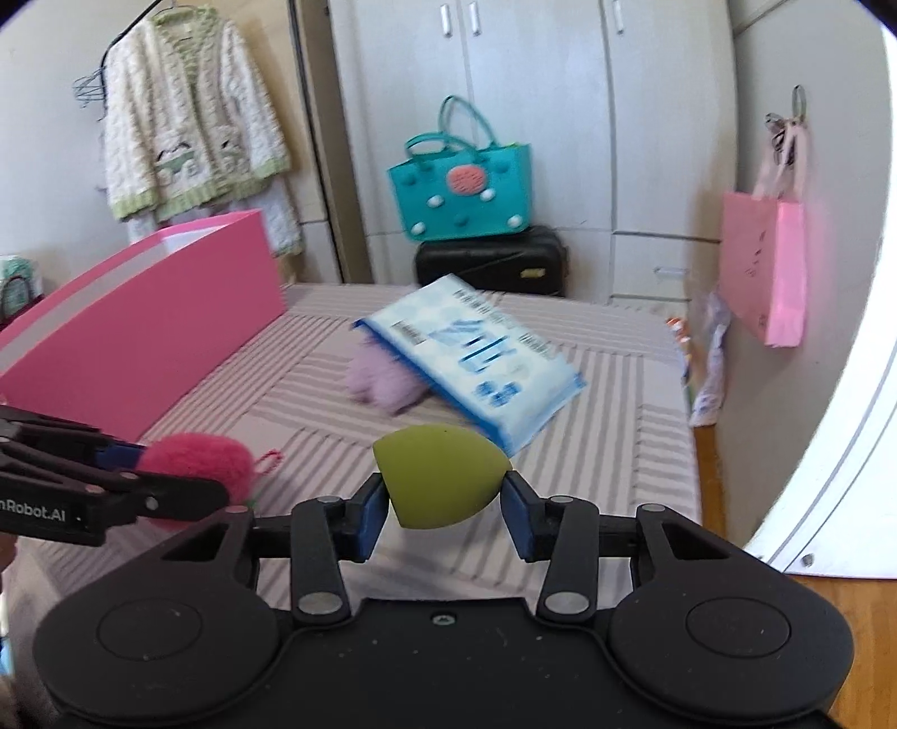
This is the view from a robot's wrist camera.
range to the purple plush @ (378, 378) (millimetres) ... 252
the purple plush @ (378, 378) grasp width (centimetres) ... 3.3
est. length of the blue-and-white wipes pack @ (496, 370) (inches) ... 4.7
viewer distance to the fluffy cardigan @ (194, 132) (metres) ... 0.820
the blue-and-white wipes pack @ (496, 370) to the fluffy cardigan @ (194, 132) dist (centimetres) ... 113.5
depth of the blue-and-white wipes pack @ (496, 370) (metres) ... 0.240
